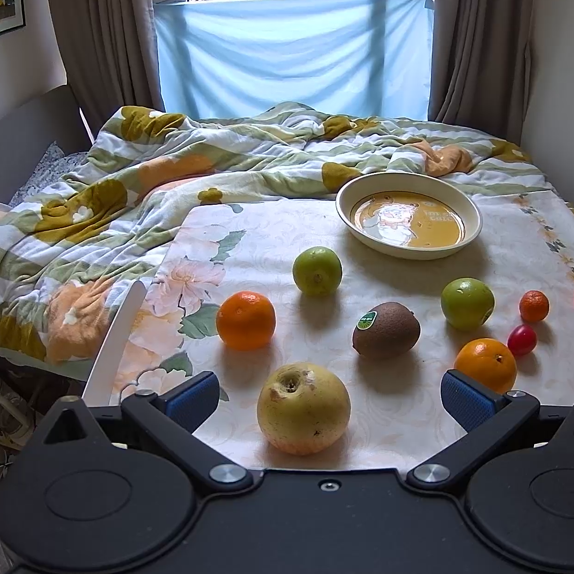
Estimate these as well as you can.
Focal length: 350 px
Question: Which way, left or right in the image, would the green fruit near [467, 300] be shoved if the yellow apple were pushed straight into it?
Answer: Right

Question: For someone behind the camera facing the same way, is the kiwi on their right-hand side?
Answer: Yes

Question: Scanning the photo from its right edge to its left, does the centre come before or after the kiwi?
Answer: After

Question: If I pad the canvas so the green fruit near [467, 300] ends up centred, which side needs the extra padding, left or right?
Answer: Right

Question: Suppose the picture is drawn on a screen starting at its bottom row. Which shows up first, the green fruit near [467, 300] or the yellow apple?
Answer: The yellow apple

